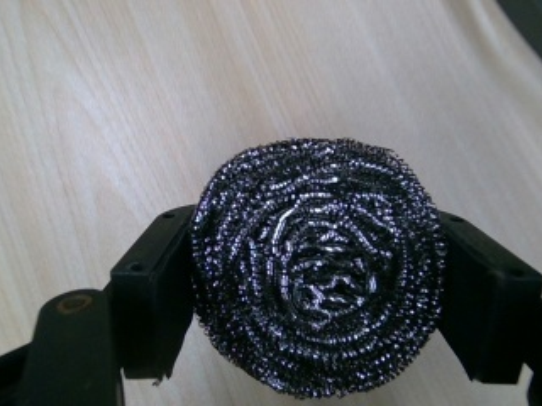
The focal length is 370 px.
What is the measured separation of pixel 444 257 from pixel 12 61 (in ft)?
0.55

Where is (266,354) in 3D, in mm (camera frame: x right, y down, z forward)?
(-1, 28, 67)

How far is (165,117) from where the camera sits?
14.2 centimetres

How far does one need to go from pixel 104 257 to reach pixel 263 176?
98 millimetres

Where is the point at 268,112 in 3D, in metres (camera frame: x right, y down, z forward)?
(-0.001, -0.034, 0.140)

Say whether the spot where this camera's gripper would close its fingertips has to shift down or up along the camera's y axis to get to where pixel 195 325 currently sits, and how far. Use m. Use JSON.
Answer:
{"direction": "down", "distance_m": 0.040}

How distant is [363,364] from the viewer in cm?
6.7

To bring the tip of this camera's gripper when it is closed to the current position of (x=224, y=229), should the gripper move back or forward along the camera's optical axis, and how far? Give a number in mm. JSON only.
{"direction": "back", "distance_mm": 44}

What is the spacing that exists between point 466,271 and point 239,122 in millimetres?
96

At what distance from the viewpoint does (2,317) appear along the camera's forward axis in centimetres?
14.0

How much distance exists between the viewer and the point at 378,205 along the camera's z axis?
65 millimetres

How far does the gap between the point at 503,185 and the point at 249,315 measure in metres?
0.12

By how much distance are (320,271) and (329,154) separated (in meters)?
0.02

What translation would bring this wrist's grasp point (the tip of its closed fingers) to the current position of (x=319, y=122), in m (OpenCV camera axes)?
(0.010, -0.037, 0.027)

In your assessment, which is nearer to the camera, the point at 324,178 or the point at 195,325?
the point at 324,178

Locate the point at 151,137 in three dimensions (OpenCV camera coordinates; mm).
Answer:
(-46, -25, 142)

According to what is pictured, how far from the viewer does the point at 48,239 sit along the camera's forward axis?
14.1 cm

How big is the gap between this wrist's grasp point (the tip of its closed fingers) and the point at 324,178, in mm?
48

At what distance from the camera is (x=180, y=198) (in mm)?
140

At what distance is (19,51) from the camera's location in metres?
0.14

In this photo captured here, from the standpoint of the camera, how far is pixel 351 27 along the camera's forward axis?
0.460 ft

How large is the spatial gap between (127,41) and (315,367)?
0.449 feet

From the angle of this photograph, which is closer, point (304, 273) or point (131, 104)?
point (304, 273)

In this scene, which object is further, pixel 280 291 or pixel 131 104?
pixel 131 104

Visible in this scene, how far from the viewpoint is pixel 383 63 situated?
13.9cm
